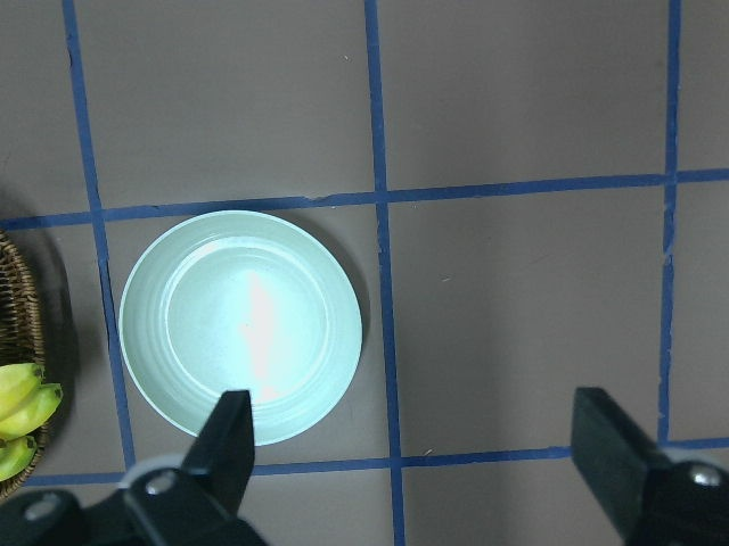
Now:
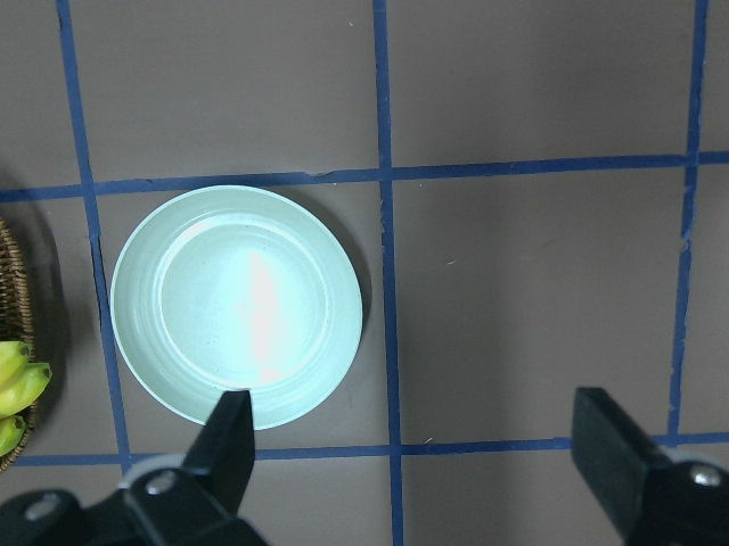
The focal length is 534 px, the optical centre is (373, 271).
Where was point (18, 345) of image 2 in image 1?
[32, 366]
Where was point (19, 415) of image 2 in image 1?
[31, 435]
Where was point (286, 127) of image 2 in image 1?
[286, 154]
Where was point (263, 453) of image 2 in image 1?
[268, 468]
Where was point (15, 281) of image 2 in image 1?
[27, 305]
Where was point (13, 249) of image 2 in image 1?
[25, 275]
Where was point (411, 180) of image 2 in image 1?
[406, 202]
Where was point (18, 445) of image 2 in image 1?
[29, 465]
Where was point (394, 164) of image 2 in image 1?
[390, 187]
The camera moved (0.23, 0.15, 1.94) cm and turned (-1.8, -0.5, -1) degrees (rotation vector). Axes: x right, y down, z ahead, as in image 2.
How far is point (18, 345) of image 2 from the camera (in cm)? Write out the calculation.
In image 1: (32, 366)
Lens distortion: small
With the camera's turn undone = (32, 366) rotated by (1.8, 0.5, 1) degrees = (39, 342)
Shift in x = 39 - 18 = 21 px
Pixels from centre = 39 - 373 = -334 px
Depth = (focal length * move right - pixels from centre * move ahead) / shift = (534 * 0.23 - (-334) * 1.94) / 21 = (122.82 - (-647.96)) / 21 = 770.78 / 21 = 36.7 cm
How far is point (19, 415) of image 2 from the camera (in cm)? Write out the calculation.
In image 1: (31, 435)
Lens distortion: small
With the camera's turn undone = (31, 435) rotated by (1.8, 0.5, 1) degrees = (38, 410)
Shift in x = 38 - 19 = 19 px
Pixels from centre = 38 - 373 = -335 px
Depth = (focal length * move right - pixels from centre * move ahead) / shift = (534 * 0.23 - (-335) * 1.94) / 19 = (122.82 - (-649.9)) / 19 = 772.72 / 19 = 40.7 cm
